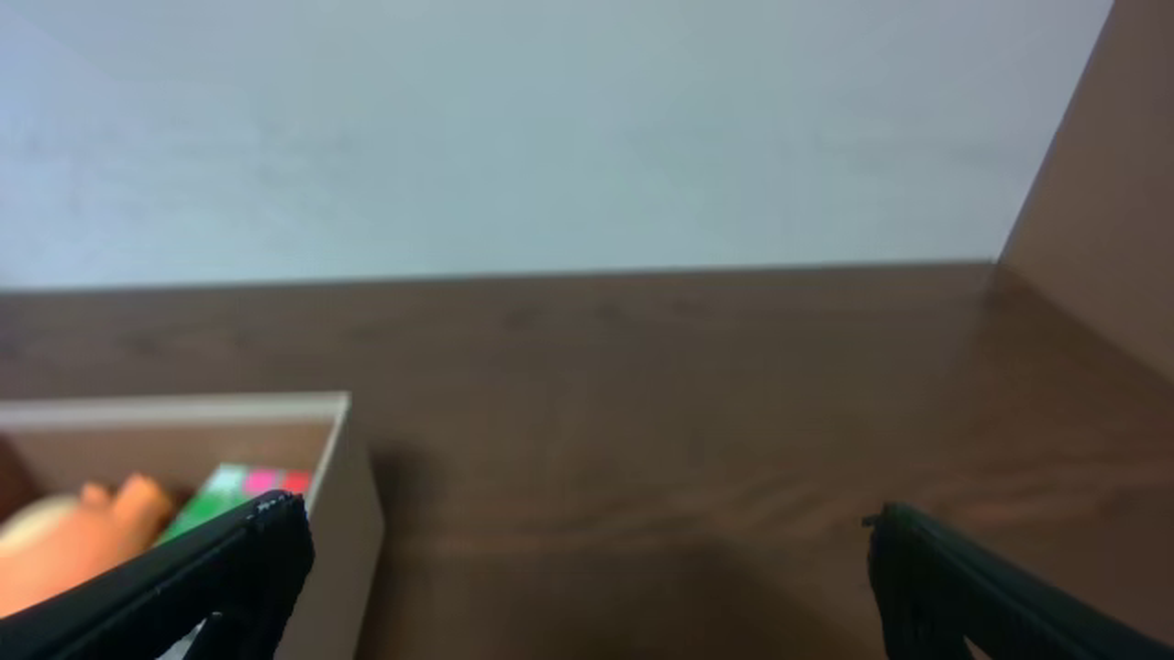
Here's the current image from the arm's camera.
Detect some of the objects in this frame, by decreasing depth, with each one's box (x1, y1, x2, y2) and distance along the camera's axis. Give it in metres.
1. white box: [0, 394, 383, 660], 0.300 m
2. orange toy: [0, 475, 174, 616], 0.256 m

